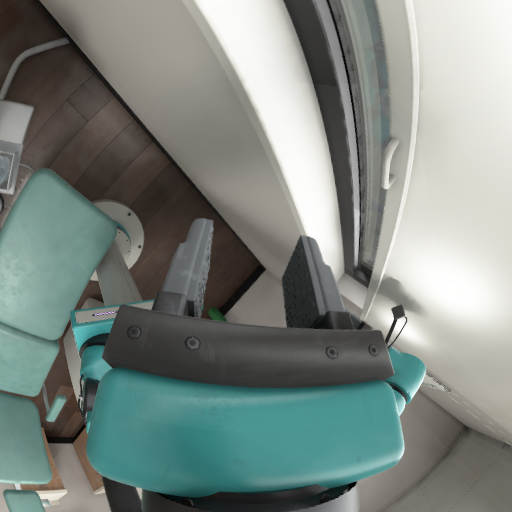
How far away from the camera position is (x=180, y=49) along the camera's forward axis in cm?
25.9

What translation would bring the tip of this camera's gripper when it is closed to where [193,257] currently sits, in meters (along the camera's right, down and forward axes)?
(-0.023, 0.003, -0.040)

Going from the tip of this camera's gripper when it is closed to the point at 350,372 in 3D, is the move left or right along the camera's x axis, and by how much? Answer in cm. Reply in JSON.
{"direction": "right", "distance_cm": 3.3}

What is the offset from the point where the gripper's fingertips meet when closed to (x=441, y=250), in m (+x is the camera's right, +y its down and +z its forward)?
(0.247, -0.005, 0.093)

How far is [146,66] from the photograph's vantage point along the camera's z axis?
1.218ft

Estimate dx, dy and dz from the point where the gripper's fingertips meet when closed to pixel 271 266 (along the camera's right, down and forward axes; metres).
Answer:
(0.133, 0.090, 1.745)

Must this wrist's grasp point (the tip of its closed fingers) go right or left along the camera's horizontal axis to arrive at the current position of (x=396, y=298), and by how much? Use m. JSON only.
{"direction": "right", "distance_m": 0.333}

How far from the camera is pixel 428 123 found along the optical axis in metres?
0.124

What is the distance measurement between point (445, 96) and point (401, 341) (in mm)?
826

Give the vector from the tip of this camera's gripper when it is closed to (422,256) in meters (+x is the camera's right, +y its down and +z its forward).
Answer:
(0.249, 0.003, 0.137)

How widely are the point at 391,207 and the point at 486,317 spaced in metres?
0.251

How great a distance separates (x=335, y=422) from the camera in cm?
4.7

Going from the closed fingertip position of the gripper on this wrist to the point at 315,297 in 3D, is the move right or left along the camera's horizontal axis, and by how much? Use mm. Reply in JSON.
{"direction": "right", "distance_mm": 28}

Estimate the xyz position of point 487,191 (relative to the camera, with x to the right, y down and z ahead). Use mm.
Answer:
(205, -57, 116)

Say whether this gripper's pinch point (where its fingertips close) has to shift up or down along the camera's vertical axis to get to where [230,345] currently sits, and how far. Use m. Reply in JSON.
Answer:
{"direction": "down", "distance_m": 0.028}

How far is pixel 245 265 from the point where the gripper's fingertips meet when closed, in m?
2.159

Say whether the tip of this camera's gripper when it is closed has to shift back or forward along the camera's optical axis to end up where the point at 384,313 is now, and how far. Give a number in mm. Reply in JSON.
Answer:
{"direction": "forward", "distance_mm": 462}

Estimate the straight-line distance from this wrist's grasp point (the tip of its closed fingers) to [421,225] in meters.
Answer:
0.235

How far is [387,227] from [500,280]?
181 millimetres

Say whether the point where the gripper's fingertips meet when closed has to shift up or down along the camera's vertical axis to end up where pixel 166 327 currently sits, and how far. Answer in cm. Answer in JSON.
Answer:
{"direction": "down", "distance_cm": 2.3}
